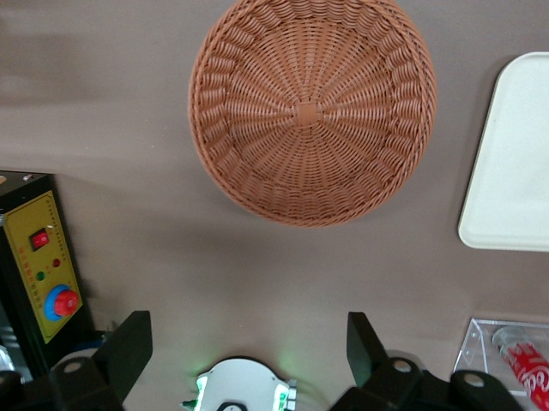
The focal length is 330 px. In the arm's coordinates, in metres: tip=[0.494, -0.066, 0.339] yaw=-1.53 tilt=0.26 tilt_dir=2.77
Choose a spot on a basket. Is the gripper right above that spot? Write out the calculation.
Basket: at (313, 110)
Spot straight below the gripper: (291, 155)
Gap right in the picture ≈ 0.029 m
Gap up in the picture ≈ 0.061 m
Picture right, in the arm's axes = (cos(yaw), sin(yaw)) = (cos(-1.53), sin(-1.53)) = (0.041, -0.999)
Picture up, in the arm's axes = (-sin(yaw), cos(yaw)) = (0.999, 0.041)
Move = gap right * picture right + gap up * picture up = 0.029 * (0.041, -0.999) + 0.061 * (0.999, 0.041) = (0.062, -0.026) m
Goal = tip + move = (0.494, -0.066) + (0.062, -0.026) = (0.556, -0.092) m
Distance to move = sqrt(0.062^2 + (-0.026)^2) = 0.067 m
Lined up (within 0.02 m)? 0.067 >= 0.02, so no
